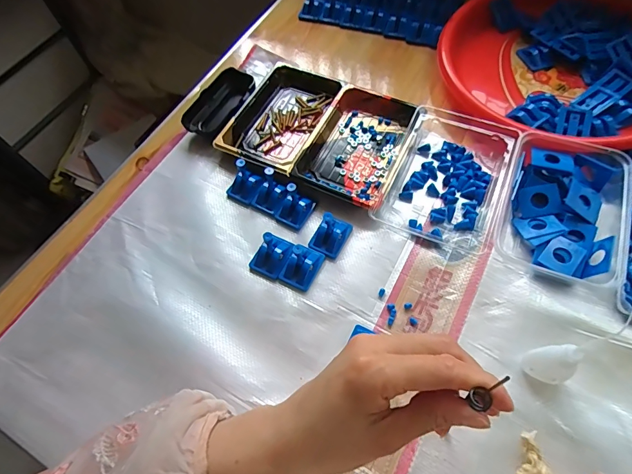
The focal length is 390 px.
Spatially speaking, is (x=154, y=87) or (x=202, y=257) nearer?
(x=202, y=257)

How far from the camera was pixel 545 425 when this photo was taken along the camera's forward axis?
1.058ft

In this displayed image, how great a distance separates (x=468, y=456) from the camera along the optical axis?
0.316 m

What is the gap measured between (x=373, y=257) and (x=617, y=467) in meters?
0.264

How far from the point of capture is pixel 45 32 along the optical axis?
1008mm

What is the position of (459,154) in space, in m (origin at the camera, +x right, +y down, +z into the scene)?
(0.172, -0.099, 0.461)

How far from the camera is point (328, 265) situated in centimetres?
41.2

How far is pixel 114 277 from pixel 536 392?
0.424 metres

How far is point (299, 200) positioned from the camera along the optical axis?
0.435 meters

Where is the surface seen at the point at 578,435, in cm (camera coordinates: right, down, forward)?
(21.8, 16.5, 31.9)

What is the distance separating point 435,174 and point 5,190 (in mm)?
1273

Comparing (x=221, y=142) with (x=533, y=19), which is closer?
(x=221, y=142)

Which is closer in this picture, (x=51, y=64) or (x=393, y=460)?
(x=393, y=460)

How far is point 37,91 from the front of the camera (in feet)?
3.427

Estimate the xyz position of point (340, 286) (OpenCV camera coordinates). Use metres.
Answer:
(0.025, 0.050, 0.399)

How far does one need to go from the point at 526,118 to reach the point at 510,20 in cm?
20.7

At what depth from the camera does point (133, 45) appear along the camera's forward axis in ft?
3.630

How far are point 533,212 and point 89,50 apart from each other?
120.8 cm

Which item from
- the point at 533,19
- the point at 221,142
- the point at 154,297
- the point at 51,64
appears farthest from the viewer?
the point at 51,64

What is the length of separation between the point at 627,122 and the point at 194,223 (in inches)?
20.71

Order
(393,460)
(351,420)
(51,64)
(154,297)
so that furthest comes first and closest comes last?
(51,64), (154,297), (393,460), (351,420)

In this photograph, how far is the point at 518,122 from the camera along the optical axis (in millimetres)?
458

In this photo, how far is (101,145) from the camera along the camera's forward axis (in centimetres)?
113.9
